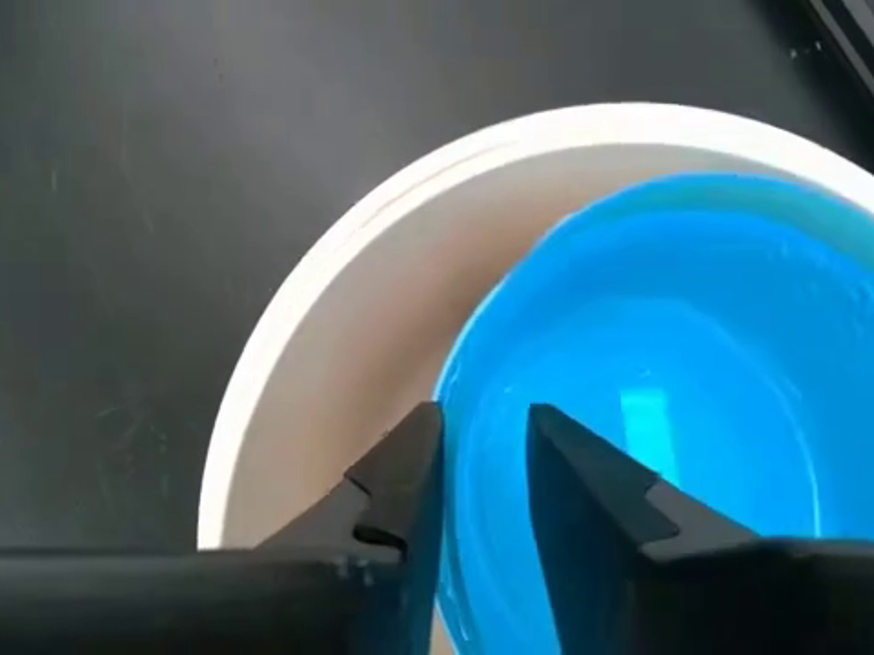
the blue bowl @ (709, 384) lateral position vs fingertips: 2.1 inches right.
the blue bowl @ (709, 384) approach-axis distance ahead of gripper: 0.9 inches.
